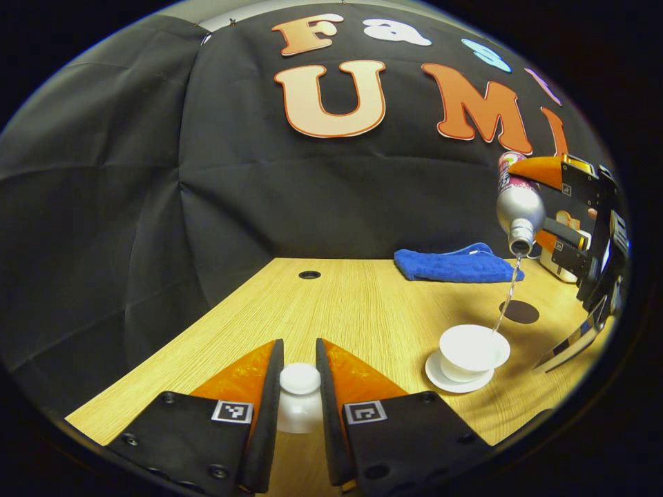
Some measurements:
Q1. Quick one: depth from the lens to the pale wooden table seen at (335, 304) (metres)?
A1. About 0.411 metres

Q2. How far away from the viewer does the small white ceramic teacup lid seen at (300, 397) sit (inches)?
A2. About 3.4 inches

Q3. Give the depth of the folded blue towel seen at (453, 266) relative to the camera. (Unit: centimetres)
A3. About 49.8 centimetres

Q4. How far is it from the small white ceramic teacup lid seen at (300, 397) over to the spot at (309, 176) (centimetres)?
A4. About 57.3 centimetres

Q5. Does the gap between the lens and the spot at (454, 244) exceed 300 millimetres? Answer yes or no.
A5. Yes

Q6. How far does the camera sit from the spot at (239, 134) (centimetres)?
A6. About 51.2 centimetres

